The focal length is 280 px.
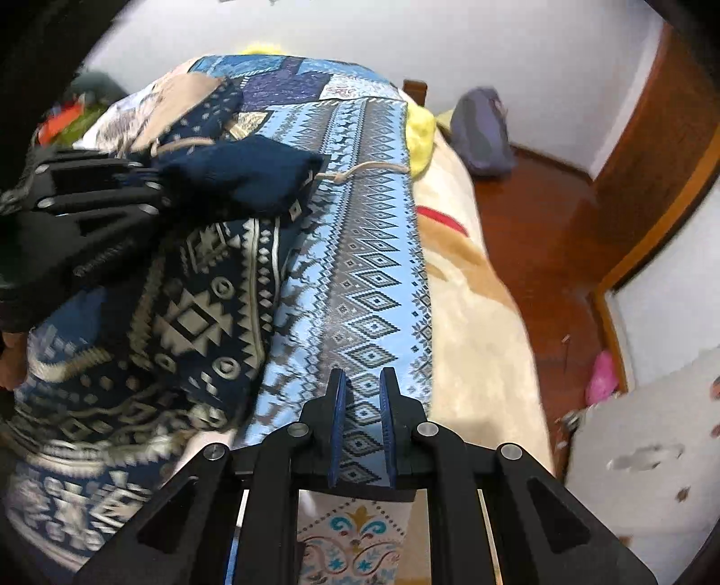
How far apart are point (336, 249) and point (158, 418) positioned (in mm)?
137

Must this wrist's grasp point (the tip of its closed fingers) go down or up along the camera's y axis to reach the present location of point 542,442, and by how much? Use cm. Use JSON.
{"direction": "down", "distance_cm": 6.8}

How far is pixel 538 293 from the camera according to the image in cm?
85.9

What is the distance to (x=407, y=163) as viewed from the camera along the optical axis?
0.839 feet

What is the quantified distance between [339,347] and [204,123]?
0.304 metres

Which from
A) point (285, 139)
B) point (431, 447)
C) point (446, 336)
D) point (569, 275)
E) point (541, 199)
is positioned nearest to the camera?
point (431, 447)

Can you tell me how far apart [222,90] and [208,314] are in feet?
1.233

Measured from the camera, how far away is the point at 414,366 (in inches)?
5.09

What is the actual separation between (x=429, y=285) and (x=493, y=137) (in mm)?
1289

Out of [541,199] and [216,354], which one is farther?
[541,199]

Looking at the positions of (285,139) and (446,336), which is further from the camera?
(285,139)

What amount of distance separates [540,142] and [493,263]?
1093mm

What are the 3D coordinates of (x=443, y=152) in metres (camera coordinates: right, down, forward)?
(0.127, -0.238, 0.379)

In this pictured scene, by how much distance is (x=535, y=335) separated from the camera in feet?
2.552

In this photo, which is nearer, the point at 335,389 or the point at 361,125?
the point at 335,389

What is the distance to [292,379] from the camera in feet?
0.405

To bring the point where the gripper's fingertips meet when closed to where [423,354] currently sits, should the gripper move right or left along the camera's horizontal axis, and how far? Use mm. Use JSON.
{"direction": "right", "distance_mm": 29}

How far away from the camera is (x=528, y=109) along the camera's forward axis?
1050 mm

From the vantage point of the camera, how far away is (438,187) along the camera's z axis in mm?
318

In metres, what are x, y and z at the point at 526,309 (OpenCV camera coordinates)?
(0.557, 0.023, 0.824)

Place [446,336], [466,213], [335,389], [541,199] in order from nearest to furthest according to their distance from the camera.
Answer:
[335,389] → [446,336] → [466,213] → [541,199]

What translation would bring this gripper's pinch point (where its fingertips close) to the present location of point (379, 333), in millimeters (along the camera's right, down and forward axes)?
(7, -21, 6)

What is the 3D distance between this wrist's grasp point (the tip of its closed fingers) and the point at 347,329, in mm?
26

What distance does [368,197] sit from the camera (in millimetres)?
218

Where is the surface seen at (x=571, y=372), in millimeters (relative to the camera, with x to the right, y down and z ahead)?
(704, 236, 714)

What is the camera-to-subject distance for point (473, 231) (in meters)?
0.324

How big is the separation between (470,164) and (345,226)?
1.208 meters
